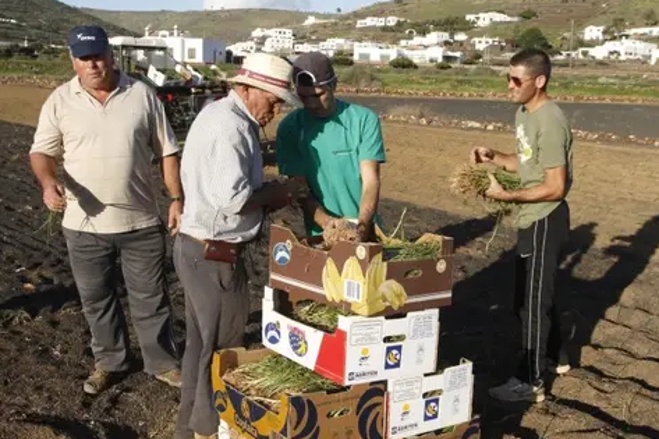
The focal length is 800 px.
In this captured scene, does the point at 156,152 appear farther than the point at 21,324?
No

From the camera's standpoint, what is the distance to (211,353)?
4.08 m

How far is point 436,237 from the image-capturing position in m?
3.91

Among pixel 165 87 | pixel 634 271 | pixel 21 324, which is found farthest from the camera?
pixel 165 87

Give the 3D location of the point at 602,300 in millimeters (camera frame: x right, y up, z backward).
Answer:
(2585, -765, -7425)

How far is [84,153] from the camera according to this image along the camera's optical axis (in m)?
4.72

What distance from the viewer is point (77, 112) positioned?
4.68m

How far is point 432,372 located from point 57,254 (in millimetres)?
5436

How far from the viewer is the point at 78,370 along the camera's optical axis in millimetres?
5370

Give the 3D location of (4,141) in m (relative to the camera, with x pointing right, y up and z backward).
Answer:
(-6.60, 1.59, -16.61)

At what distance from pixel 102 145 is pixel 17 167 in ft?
30.8

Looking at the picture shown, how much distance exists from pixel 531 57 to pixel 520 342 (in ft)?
8.39

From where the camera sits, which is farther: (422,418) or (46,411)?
(46,411)

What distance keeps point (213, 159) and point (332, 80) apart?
859mm

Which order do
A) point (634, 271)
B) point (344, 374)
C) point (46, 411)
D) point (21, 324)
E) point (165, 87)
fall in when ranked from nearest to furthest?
1. point (344, 374)
2. point (46, 411)
3. point (21, 324)
4. point (634, 271)
5. point (165, 87)

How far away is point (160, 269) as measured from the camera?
5.03 m

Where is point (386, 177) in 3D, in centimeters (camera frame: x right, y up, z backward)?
(102, 74, -1414)

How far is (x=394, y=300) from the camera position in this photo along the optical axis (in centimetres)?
359

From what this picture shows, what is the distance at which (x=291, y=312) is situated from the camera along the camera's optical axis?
3.99m

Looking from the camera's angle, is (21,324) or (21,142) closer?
(21,324)

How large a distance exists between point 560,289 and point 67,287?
4.64 meters

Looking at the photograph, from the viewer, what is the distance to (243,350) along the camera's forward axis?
13.1 feet

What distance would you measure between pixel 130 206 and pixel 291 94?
1.51 meters
